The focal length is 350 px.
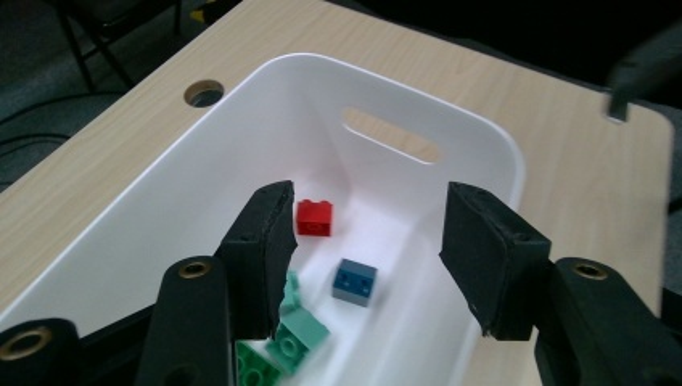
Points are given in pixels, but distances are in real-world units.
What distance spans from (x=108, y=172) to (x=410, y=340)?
0.343 meters

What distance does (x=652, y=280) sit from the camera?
0.314 m

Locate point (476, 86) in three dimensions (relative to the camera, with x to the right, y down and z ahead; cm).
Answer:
(17.2, -13.6, 44.2)

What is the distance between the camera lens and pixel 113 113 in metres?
0.411

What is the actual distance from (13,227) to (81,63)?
3.622 ft

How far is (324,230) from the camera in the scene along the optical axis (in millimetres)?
318

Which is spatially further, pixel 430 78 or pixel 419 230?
pixel 430 78

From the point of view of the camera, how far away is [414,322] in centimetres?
28.3

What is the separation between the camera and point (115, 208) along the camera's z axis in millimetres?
180

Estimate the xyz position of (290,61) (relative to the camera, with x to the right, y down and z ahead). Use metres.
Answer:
(-0.036, -0.092, 0.244)

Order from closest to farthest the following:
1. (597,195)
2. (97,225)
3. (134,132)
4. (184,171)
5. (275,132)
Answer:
(97,225), (184,171), (275,132), (597,195), (134,132)

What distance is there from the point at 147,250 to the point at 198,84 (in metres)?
0.295

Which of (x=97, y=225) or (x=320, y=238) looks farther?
(x=320, y=238)

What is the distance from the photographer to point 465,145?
23.2cm

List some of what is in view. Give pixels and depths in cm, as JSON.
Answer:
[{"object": "red brick", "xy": [312, 217], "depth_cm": 31.3}, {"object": "blue brick", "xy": [354, 282], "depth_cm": 27.6}]

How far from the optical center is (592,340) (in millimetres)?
51

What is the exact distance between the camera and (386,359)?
272mm

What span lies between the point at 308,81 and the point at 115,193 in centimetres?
24.2
